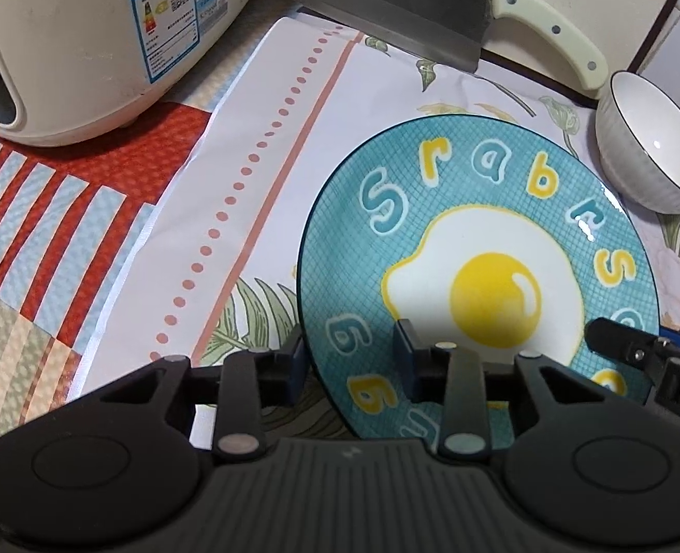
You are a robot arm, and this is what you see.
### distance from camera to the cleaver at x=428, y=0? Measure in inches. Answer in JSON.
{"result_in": 8.7}

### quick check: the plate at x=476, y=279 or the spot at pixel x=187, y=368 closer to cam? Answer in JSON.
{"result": "spot at pixel x=187, y=368"}

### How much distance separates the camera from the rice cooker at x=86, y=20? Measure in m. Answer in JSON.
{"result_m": 0.115}

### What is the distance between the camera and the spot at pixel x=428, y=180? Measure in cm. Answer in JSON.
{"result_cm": 20.0}

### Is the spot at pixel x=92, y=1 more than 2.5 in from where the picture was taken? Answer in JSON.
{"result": true}

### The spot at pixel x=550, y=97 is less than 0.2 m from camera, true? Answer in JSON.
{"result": false}

